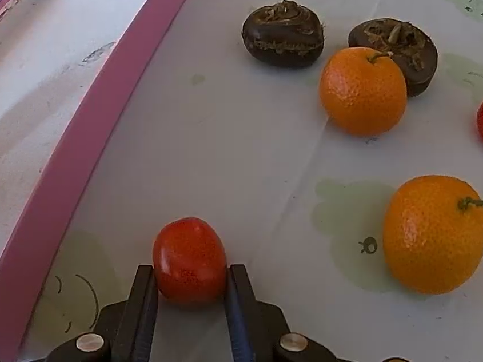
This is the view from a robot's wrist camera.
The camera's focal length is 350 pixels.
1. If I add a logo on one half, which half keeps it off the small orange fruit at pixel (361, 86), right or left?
left
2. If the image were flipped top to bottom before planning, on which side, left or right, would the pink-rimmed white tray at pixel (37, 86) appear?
left
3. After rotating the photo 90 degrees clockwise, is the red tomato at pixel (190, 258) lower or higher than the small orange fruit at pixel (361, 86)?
higher
